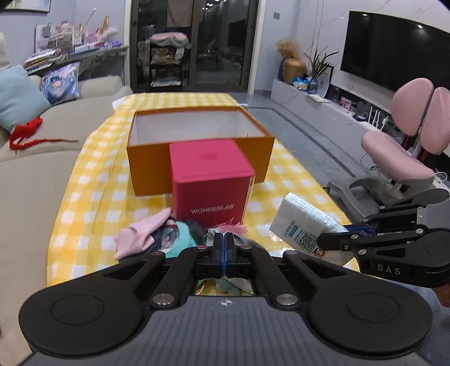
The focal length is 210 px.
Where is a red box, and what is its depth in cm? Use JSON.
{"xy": [211, 180], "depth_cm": 28.6}
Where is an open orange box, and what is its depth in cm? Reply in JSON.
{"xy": [152, 167], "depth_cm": 37.5}
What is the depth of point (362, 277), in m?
0.062
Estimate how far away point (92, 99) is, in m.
0.990
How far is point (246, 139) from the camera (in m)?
0.398
